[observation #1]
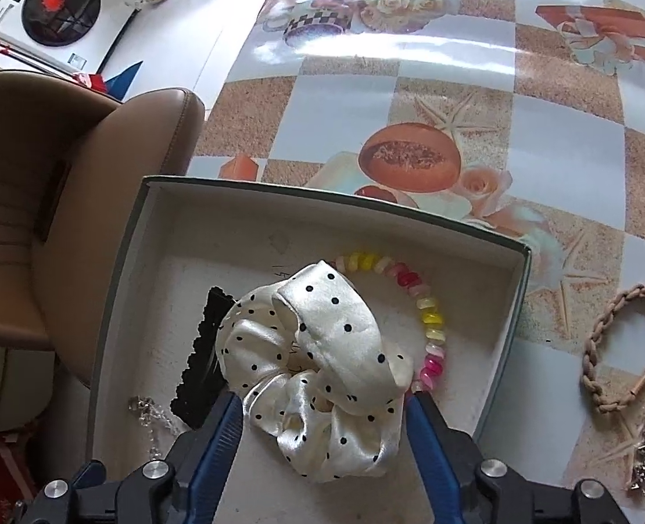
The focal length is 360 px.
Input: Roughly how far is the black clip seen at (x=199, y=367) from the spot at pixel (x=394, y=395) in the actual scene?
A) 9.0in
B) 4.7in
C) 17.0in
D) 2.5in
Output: B
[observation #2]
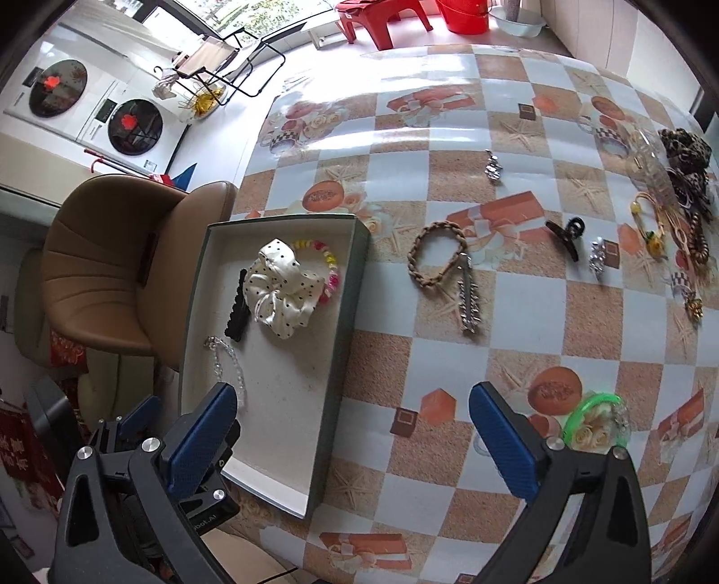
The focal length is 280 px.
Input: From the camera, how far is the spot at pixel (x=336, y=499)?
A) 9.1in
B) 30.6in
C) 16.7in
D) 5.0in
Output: A
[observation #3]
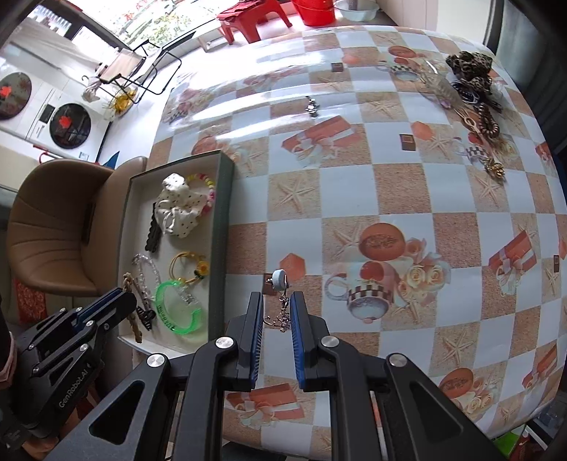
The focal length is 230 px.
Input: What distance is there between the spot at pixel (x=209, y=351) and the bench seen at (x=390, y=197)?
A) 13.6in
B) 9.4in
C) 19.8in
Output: B
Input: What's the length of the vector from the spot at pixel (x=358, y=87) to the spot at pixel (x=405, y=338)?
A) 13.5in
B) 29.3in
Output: A
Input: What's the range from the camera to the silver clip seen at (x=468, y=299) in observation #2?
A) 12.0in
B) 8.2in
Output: B
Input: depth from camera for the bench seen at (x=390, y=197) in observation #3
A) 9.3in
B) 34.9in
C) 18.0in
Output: A
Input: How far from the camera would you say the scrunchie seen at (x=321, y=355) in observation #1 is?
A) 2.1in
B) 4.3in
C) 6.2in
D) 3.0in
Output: B
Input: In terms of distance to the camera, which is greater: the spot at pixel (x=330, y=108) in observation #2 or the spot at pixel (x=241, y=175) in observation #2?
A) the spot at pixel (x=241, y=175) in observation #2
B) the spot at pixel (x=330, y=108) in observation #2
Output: A
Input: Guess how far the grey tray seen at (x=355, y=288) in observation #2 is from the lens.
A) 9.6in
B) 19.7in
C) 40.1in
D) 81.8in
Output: A
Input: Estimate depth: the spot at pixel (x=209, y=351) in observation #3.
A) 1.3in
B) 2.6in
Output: B
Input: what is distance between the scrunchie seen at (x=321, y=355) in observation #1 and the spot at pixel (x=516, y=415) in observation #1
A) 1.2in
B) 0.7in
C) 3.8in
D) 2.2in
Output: C
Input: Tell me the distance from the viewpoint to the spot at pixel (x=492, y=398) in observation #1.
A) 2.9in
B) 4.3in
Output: B
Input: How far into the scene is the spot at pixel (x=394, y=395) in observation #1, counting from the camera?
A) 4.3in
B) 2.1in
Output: A
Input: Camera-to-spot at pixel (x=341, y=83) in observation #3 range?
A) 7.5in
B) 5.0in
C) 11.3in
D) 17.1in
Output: C
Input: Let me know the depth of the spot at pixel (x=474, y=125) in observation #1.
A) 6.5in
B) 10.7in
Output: A
